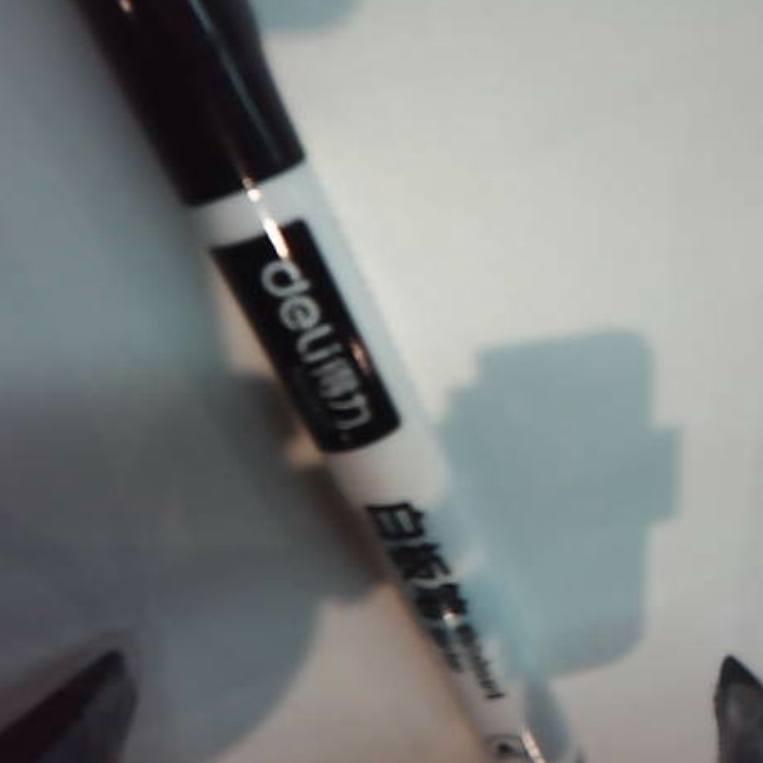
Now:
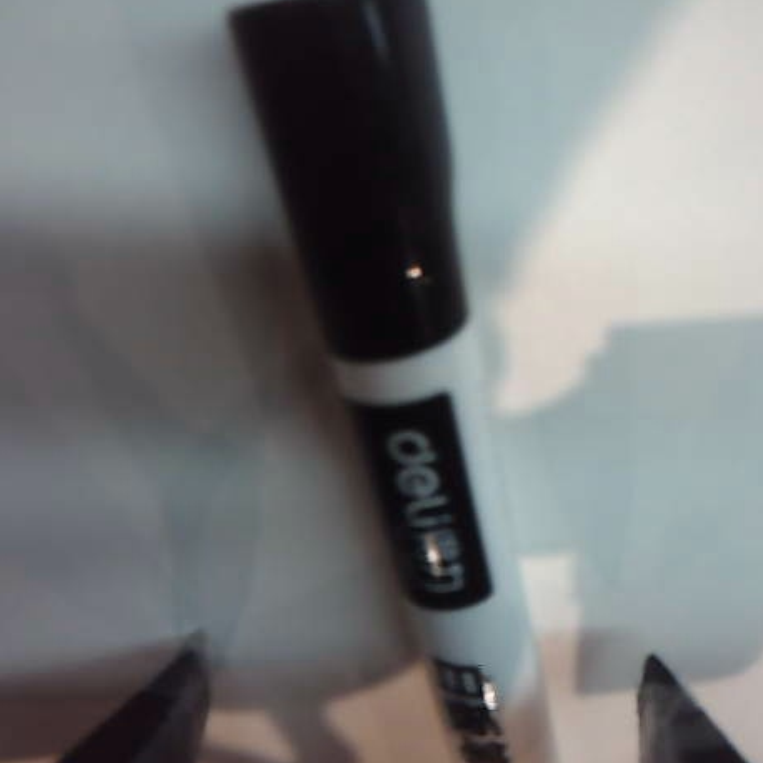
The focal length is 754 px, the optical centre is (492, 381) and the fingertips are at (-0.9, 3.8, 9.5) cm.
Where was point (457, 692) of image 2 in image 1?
[397, 536]
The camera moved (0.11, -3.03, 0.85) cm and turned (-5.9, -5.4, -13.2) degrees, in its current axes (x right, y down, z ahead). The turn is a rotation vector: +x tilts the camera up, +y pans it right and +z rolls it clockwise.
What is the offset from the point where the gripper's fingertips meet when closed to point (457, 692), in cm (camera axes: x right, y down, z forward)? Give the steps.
In image 1: (397, 536)
Lens distortion: small
Corrected for the turn = (397, 536) rotated by (5.9, 5.4, 13.2) degrees = (446, 439)
Shift in y = 439 − 692 = -253 px
Pixels from centre = 439 − 381 = 58 px
Depth = (focal length × move down − pixels from centre × move ahead) ÷ shift = (754 × (-3.03) − 58 × 0.85) ÷ (-253) = (-2284.62 − 49.3) ÷ (-253) = -2333.92 ÷ (-253) = 9.2 cm
Right of the camera = (x − centre x) × depth ÷ focal length = (457 − 492) × 9.2 ÷ 754 = -0.4 cm
Down from the camera = (y − centre y) × depth ÷ focal length = (692 − 381) × 9.2 ÷ 754 = 3.8 cm
Offset = (right, down, depth) − fingertips = (-0.4, 3.8, 9.2) − (-0.9, 3.8, 9.5) = (0.5, 0.0, -0.3) cm
Between the fingers? yes
